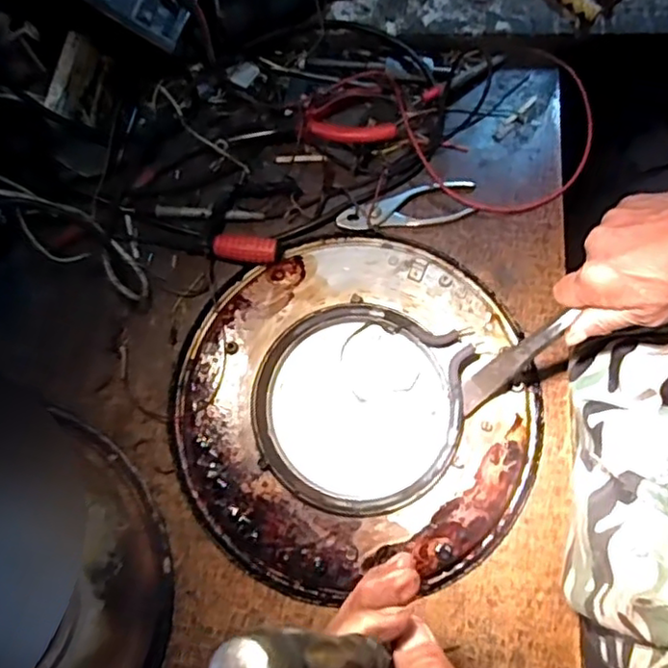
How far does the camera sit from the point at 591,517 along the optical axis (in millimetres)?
420

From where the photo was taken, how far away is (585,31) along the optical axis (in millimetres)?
598

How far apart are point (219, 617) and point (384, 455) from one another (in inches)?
7.09

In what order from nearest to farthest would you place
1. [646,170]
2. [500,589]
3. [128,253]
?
[500,589], [128,253], [646,170]

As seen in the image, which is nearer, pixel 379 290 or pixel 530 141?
pixel 379 290

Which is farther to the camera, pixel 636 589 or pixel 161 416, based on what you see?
pixel 161 416

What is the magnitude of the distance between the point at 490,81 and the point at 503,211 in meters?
0.139

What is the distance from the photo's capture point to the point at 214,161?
57.9cm

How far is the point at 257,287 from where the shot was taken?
21.93 inches

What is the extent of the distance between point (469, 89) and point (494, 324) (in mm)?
225

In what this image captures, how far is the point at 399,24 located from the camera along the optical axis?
23.44 inches

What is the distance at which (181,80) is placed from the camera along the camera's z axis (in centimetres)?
59.2

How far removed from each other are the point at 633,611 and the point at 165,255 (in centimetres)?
44.3

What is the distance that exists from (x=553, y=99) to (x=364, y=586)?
50.4cm

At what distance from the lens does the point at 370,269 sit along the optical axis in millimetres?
556

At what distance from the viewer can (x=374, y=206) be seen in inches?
22.72

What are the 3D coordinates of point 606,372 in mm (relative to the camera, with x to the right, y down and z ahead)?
(207, 30, 493)

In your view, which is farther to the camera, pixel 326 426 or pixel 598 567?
pixel 326 426

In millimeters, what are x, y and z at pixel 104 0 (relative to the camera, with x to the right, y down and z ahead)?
(-185, -268, 522)

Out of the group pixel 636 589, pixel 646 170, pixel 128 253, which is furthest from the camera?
pixel 646 170

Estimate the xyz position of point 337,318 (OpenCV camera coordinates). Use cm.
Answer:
(0.3, -1.3, 53.8)

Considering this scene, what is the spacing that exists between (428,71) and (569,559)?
43.3 cm

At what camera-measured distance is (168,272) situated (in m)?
0.572
